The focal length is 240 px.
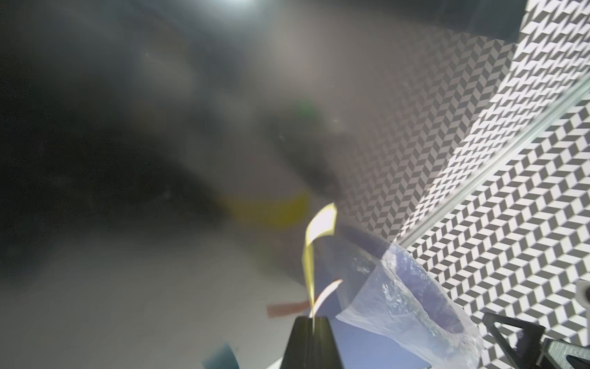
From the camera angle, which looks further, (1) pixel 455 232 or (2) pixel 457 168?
(1) pixel 455 232

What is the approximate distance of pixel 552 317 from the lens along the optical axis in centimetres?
58.9

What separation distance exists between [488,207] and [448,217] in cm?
10.9

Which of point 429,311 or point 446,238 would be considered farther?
point 446,238

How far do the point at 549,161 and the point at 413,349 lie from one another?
66.0cm

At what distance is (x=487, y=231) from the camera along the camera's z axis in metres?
0.711

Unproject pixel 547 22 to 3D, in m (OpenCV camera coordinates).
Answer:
(0.408, -0.247, 0.384)

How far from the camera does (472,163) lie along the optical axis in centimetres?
68.6

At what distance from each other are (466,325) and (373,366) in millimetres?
220

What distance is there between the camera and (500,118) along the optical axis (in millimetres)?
565

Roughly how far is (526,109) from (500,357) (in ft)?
2.015

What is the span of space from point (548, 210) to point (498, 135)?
0.778ft

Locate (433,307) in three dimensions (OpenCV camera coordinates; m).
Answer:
(0.319, 0.266, 0.546)

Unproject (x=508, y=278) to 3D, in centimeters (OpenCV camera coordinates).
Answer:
(59.2, 24.4, 65.5)

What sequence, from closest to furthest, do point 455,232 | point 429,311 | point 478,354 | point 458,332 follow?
point 478,354 < point 458,332 < point 429,311 < point 455,232

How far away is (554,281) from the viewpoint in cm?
60.0

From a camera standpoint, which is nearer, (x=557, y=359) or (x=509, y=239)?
(x=557, y=359)

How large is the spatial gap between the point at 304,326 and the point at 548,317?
85.9 centimetres

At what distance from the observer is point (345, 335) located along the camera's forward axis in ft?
1.477

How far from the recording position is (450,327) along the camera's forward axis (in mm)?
502

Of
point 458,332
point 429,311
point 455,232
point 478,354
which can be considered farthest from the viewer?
point 455,232

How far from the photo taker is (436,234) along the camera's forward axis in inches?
31.37

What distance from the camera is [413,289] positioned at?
594 mm
